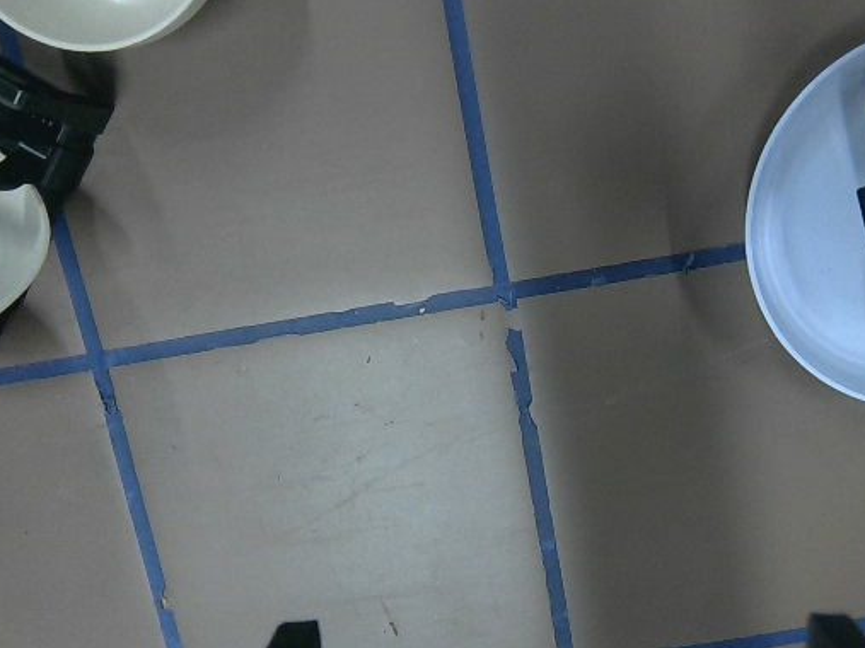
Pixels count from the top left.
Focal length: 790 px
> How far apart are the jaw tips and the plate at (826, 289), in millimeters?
about 340 mm
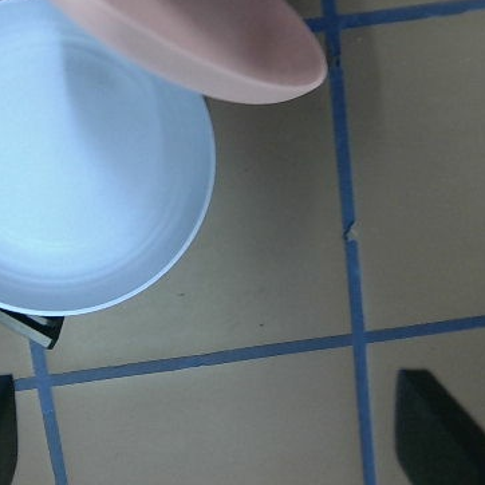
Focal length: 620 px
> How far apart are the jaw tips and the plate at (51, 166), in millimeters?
about 278 mm
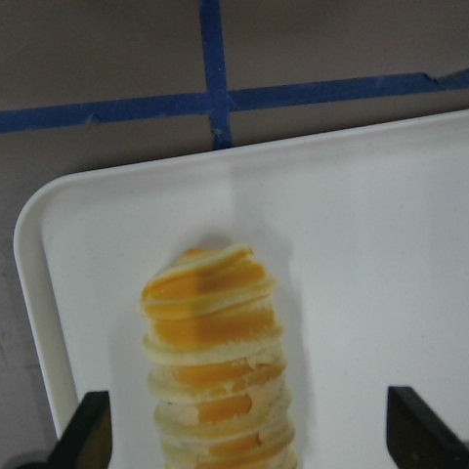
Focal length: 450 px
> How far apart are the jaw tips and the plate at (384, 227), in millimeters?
about 123 mm
